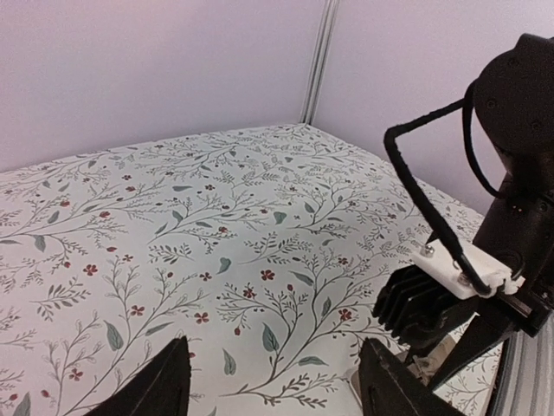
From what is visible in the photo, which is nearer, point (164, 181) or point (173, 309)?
point (173, 309)

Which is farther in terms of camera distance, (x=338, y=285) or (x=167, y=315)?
(x=338, y=285)

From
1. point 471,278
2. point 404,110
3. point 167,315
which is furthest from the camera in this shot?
point 404,110

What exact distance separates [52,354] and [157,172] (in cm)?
35.0

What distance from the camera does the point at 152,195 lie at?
0.42 meters

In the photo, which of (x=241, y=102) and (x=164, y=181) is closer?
(x=164, y=181)

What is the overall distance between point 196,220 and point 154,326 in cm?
17.2

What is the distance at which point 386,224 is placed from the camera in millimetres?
462

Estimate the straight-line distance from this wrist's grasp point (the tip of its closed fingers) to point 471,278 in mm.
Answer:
84

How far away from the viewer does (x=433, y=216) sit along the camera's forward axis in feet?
0.37

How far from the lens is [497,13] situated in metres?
0.46

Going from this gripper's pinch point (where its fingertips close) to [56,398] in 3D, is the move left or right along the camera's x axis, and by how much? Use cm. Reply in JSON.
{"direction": "left", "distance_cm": 16.9}

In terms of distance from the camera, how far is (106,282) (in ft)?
0.87

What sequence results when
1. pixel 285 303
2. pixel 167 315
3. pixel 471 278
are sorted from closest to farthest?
pixel 471 278
pixel 167 315
pixel 285 303

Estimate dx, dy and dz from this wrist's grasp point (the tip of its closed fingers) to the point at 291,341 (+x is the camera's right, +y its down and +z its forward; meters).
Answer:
(0.015, 0.075, 0.158)

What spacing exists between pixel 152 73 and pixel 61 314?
19.23 inches

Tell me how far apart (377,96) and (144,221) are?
70.0 cm

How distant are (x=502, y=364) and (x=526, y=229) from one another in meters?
0.25

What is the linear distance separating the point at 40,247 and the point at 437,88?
33.89 inches

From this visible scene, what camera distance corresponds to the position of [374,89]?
2.528 feet

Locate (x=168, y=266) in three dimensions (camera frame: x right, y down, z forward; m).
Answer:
(-0.116, 0.068, 0.305)

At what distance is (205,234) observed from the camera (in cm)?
36.5

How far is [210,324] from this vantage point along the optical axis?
253 millimetres

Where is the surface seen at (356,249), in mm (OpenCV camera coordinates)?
(112, 62, 392)

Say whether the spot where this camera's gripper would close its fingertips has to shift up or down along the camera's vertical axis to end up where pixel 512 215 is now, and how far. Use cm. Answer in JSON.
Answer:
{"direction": "up", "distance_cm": 4.5}

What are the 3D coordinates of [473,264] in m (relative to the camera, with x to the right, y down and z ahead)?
(0.091, 0.028, 0.113)

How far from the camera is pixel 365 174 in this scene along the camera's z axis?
2.087 feet
